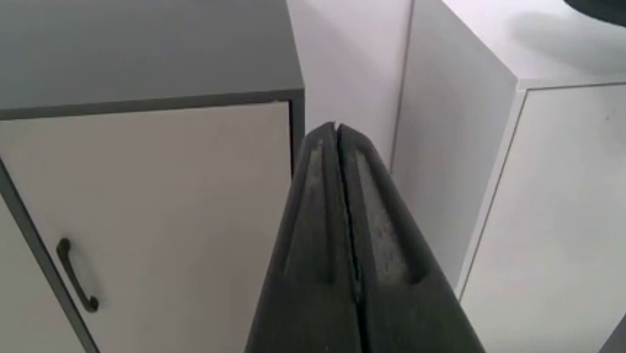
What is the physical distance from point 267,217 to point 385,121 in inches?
12.37

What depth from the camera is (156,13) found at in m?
0.421

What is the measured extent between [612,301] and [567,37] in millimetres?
332

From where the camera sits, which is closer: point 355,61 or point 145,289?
point 145,289

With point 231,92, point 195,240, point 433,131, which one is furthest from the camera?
point 433,131

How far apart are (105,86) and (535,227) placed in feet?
1.229

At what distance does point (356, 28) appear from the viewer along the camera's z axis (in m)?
0.550

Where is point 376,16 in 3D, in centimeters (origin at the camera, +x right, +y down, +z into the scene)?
(7.1, -18.3, 54.4)

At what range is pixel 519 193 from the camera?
1.313 ft

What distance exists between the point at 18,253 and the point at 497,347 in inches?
20.64

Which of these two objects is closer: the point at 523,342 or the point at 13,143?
the point at 13,143

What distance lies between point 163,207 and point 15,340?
9.44 inches

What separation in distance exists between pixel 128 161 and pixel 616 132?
364 mm

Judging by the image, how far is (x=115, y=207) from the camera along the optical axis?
1.165ft

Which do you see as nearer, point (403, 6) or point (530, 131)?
point (530, 131)

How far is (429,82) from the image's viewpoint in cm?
51.3

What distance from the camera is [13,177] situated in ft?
1.083

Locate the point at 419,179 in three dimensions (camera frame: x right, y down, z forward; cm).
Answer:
(12.5, 0.3, 57.7)

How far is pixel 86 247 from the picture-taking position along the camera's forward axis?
380 mm

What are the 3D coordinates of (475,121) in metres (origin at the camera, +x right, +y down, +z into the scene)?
(0.138, -0.047, 0.413)

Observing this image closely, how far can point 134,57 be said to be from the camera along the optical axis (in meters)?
0.353

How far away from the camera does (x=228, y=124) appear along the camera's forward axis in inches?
12.53

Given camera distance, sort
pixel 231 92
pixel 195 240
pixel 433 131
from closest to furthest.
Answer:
1. pixel 231 92
2. pixel 195 240
3. pixel 433 131
